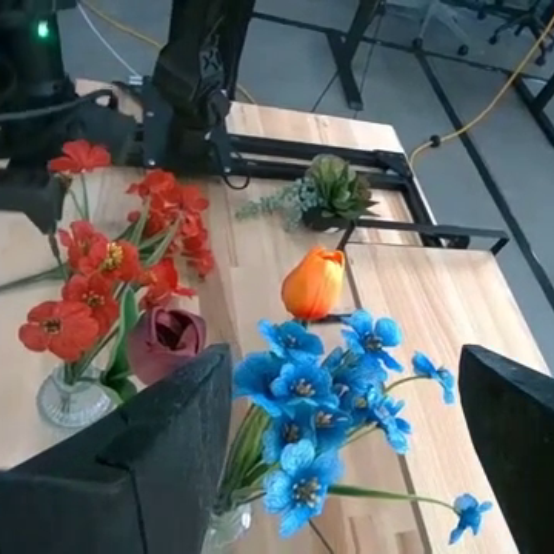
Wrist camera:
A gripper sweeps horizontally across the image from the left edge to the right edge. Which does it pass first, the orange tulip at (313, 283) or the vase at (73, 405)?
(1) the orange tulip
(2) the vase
(2)
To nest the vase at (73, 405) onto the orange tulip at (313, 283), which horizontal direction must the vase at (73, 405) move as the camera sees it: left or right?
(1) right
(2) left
(1)
